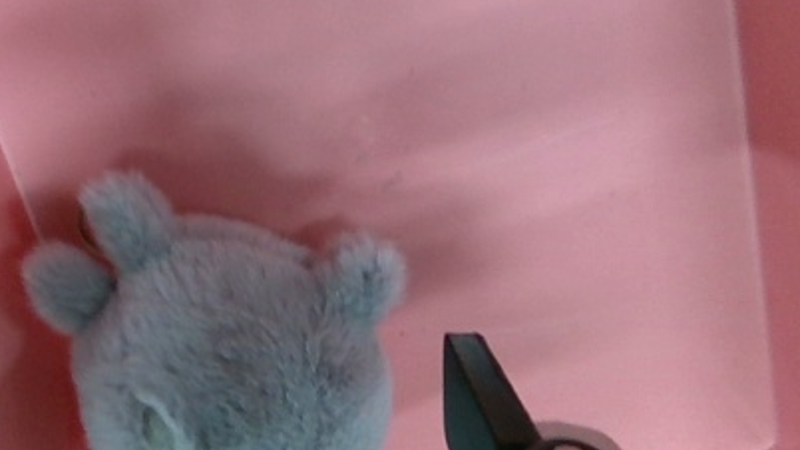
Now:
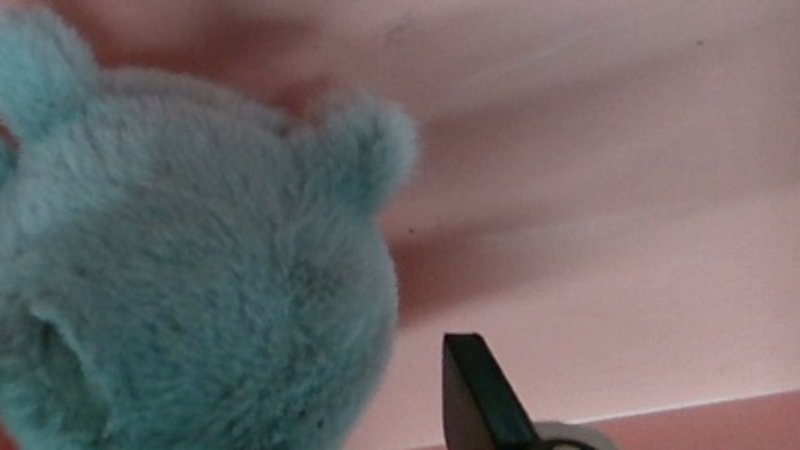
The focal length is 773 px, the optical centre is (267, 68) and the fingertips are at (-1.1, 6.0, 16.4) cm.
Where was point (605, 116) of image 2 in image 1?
[548, 248]
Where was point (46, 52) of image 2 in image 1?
[143, 209]
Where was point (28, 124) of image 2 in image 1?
[128, 260]
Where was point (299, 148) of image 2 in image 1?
[320, 278]
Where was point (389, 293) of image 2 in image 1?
[386, 384]
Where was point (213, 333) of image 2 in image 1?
[264, 414]
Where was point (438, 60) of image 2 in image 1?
[421, 206]
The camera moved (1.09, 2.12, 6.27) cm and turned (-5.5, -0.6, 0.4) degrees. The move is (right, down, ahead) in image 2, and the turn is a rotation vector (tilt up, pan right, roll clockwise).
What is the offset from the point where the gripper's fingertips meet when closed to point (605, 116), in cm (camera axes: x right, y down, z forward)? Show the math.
In image 1: (548, 248)
Lens distortion: small
Corrected for the turn = (548, 248) rotated by (5.5, 0.6, -0.4) degrees = (553, 170)
Disparity in y = 170 - 116 = 54 px
Pixels from centre = 170 - 68 = 102 px
Depth = (focal length * move down - pixels from centre * move ahead) / disparity = (773 * 2.12 - 102 * 6.27) / 54 = (1638.76 - 639.54) / 54 = 999.22 / 54 = 18.5 cm
Right of the camera = (x - centre x) * depth / focal length = (605 - 267) * 18.5 / 773 = 8.1 cm
Down from the camera = (y - centre y) * depth / focal length = (116 - 68) * 18.5 / 773 = 1.1 cm
From the fingertips = (right, down, depth) - fingertips = (8.1, 1.1, 18.5) - (-1.1, 6.0, 16.4) = (9.2, -4.9, 2.1) cm
Would the fingertips close on that exact spot? no
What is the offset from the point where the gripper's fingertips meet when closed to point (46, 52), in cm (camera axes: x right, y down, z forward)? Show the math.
In image 1: (143, 209)
Lens distortion: small
Corrected for the turn = (143, 209) rotated by (5.5, 0.6, -0.4) degrees = (154, 134)
Disparity in x = 154 - 46 = 108 px
Pixels from centre = 154 - 267 = -113 px
Depth = (focal length * move right - pixels from centre * move ahead) / disparity = (773 * 1.09 - (-113) * 6.27) / 108 = (842.57 - (-708.51)) / 108 = 1551.08 / 108 = 14.4 cm
Right of the camera = (x - centre x) * depth / focal length = (46 - 267) * 14.4 / 773 = -4.1 cm
Down from the camera = (y - centre y) * depth / focal length = (52 - 68) * 14.4 / 773 = -0.3 cm
From the fingertips = (right, down, depth) - fingertips = (-4.1, -0.3, 14.4) - (-1.1, 6.0, 16.4) = (-3.0, -6.3, -2.0) cm
Would the fingertips close on that exact spot? no
